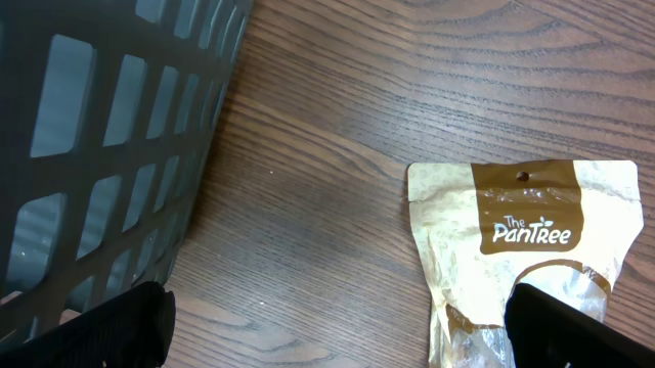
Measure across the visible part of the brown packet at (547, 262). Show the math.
Physical span: about 14.0 cm
Opposite edges: (422, 266), (623, 261)
Apparent span = sqrt((623 - 422)^2 + (266 - 261)^2) = 201 px
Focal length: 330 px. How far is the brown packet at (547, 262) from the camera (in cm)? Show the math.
Depth = focal length * physical span / apparent span = 330 * 14.0 / 201 = 23.0 cm
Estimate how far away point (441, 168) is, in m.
0.235
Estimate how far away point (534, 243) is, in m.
0.221
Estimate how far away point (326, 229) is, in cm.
24.9
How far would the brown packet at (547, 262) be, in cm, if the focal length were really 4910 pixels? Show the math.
Depth = focal length * physical span / apparent span = 4910 * 14.0 / 201 = 342.0 cm
